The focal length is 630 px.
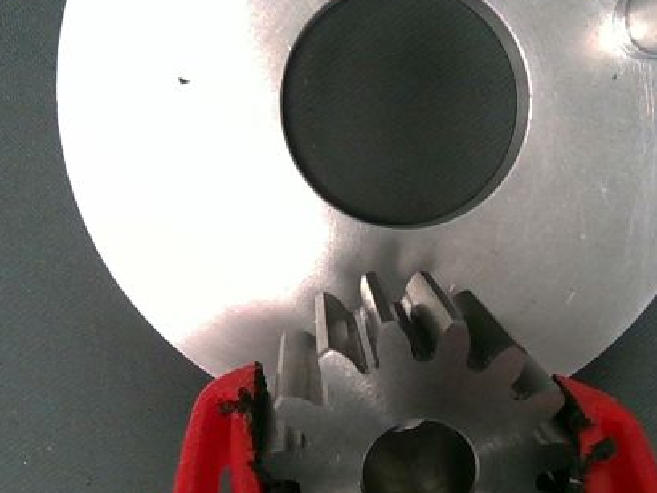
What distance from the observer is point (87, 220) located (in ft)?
0.40

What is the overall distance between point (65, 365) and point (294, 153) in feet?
0.22

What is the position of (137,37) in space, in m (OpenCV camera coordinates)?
(-0.036, -0.039, 0.117)

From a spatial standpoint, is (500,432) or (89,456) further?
(89,456)

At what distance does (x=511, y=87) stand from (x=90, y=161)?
0.09 metres

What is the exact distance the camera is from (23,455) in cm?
13.5

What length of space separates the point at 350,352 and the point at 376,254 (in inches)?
1.76

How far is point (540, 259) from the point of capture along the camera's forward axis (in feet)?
0.42

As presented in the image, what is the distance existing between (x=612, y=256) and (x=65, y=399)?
0.12 metres

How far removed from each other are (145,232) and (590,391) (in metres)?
0.09

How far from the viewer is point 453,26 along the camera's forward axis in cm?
12.7

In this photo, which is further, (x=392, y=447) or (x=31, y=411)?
(x=31, y=411)

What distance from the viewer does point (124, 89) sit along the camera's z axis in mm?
118

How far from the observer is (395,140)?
0.424 feet

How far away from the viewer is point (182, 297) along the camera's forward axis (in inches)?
4.98

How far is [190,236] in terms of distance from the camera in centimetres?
12.4

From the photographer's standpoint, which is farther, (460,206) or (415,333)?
(460,206)

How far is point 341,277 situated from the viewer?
0.417ft

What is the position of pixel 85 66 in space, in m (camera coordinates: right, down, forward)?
(-0.046, -0.034, 0.117)

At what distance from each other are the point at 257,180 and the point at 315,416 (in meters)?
0.06

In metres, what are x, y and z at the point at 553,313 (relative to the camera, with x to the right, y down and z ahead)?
(0.047, 0.014, 0.131)
